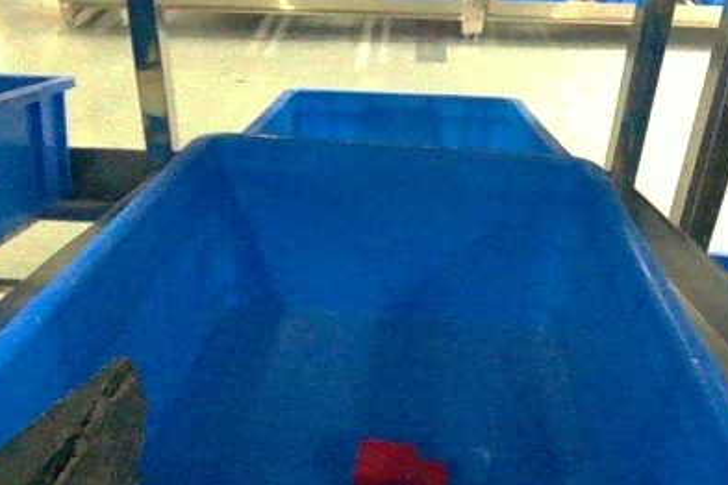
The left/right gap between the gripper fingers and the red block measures 0.1 centimetres left.
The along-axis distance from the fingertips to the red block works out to 24.3 centimetres.
